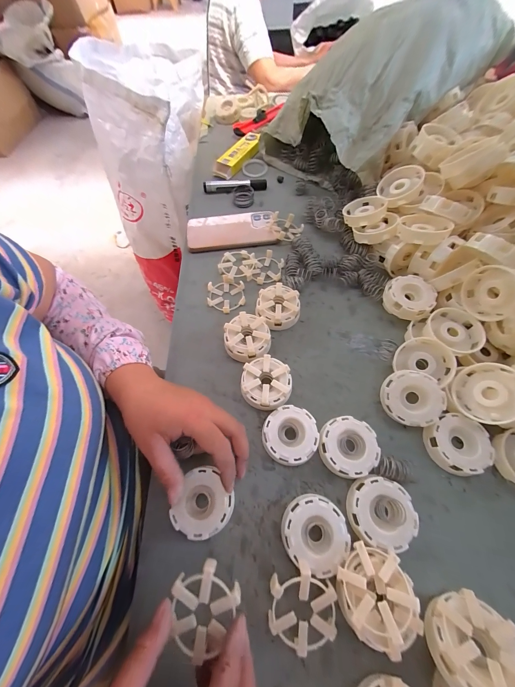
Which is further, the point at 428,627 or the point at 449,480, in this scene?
the point at 449,480

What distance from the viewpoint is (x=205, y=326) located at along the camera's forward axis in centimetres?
38.4

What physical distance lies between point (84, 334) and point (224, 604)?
30.5cm

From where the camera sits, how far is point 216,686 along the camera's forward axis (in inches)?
6.67

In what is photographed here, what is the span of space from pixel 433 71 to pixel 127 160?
0.593 meters

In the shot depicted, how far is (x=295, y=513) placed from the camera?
0.850 feet

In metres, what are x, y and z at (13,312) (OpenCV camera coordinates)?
(-0.206, -0.026, 0.211)

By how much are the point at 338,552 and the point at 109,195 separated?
85.52 inches

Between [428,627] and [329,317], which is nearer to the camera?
[428,627]

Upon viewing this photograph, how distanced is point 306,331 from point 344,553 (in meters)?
0.261

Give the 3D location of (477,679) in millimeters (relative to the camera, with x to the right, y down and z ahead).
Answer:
(164, 250, 187)

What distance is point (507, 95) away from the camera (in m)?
0.421

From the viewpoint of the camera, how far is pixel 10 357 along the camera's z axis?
19.5 cm

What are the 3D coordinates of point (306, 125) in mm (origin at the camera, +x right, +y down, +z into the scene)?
(110, -488, 560)

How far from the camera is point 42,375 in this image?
0.697 feet

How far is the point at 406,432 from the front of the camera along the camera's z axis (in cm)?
31.2

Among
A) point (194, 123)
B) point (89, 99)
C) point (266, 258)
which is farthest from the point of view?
point (194, 123)

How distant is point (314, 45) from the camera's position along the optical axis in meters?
1.185

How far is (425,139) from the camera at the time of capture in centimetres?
41.6

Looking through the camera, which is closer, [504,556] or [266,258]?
[504,556]

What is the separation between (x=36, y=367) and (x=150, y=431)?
0.110 meters

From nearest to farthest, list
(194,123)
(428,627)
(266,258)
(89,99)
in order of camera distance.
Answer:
1. (428,627)
2. (266,258)
3. (89,99)
4. (194,123)

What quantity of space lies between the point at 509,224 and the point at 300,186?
0.357 metres
